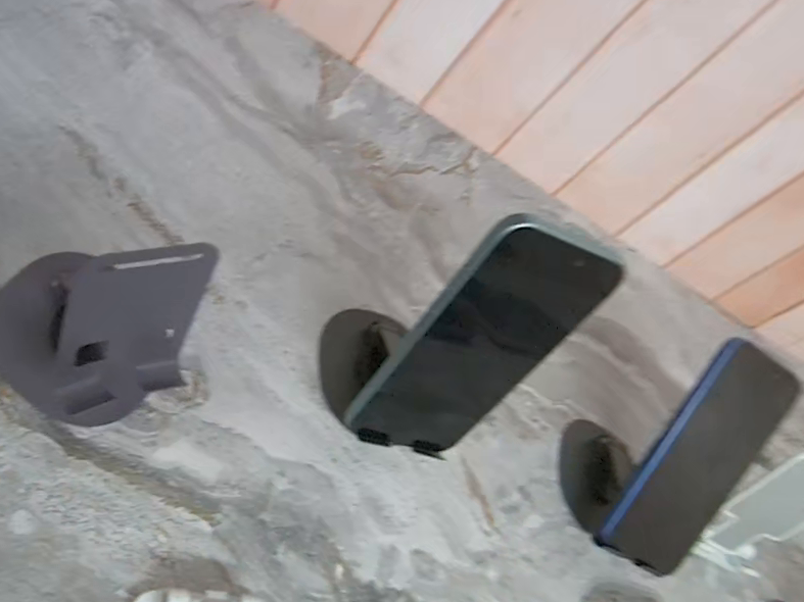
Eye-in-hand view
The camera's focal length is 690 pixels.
How much length does the blue-edged phone @ <704, 454> have?
Options: 21.4 centimeters | 14.7 centimeters
Answer: 14.7 centimeters
what is distance of the dark phone @ <482, 332> to the camera
Options: 32.3 centimeters | 128.0 centimeters | 64.3 centimeters
Answer: 32.3 centimeters
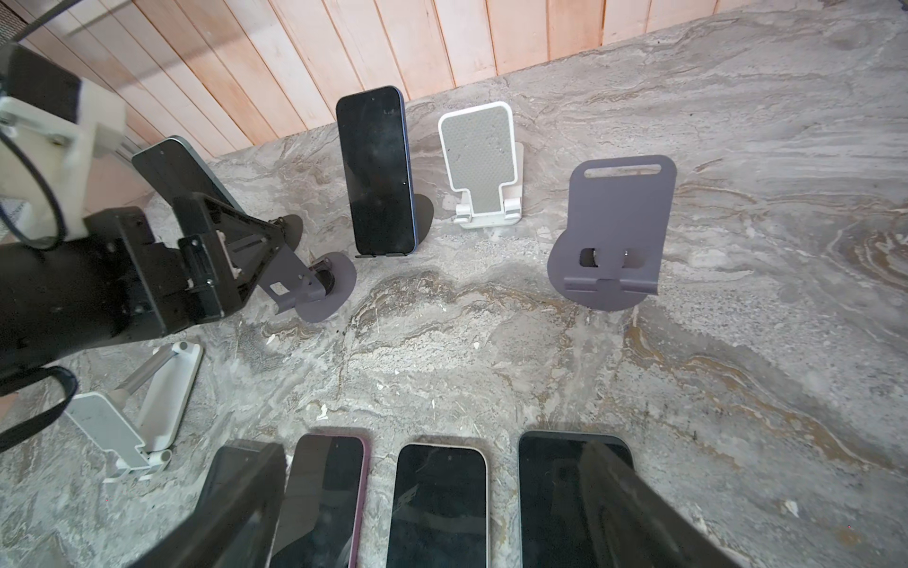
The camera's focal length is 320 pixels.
How much length does the matte slotted purple-grey stand have?
Options: 7.1 centimeters | 4.4 centimeters | 11.4 centimeters | 2.7 centimeters
Answer: 11.4 centimeters
what is distance of the matte slotted purple-grey stand to the camera
Options: 10.7 centimeters | 21.1 centimeters | 41.5 centimeters
Answer: 21.1 centimeters
